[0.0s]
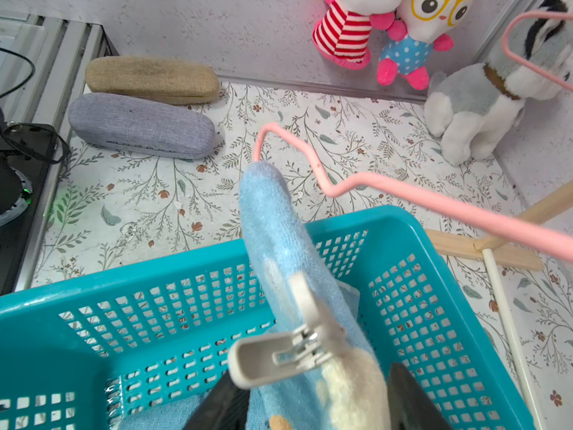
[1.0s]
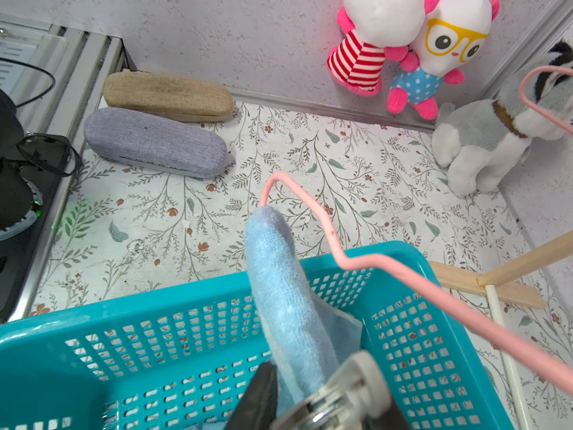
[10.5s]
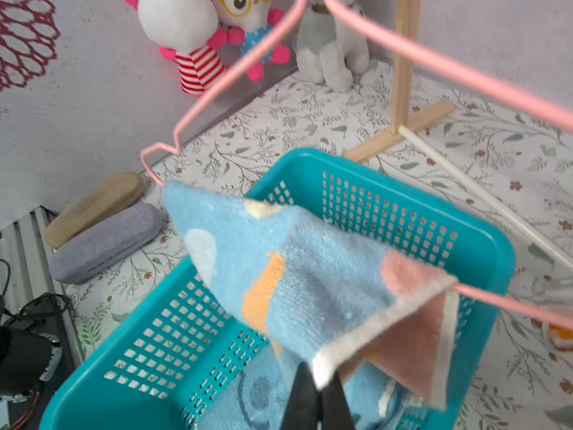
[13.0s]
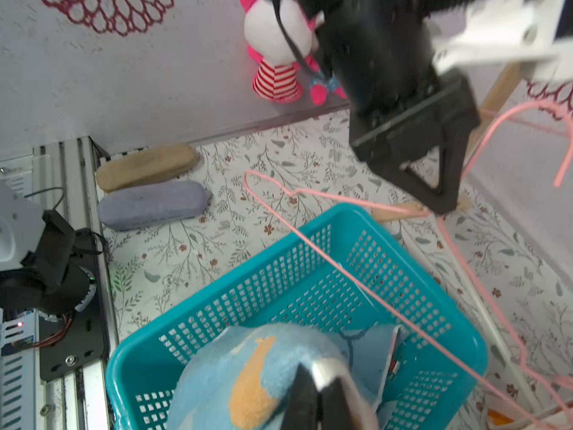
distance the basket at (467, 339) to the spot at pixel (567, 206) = 382 mm
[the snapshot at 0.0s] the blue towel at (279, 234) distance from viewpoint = 145 mm
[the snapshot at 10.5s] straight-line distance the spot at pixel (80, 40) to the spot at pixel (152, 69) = 111 mm
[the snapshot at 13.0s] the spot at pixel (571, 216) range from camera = 476 mm
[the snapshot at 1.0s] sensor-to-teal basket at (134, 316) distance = 206 mm
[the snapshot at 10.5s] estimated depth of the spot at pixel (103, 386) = 272 mm
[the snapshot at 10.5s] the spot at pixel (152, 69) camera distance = 589 mm
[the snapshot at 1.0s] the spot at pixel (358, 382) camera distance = 77 mm
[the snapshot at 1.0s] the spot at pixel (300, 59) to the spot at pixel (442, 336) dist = 492 mm
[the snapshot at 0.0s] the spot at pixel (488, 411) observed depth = 218 mm
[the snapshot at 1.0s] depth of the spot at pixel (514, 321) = 389 mm
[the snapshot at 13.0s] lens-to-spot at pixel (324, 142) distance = 647 mm
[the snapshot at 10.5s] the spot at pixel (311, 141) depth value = 521 mm
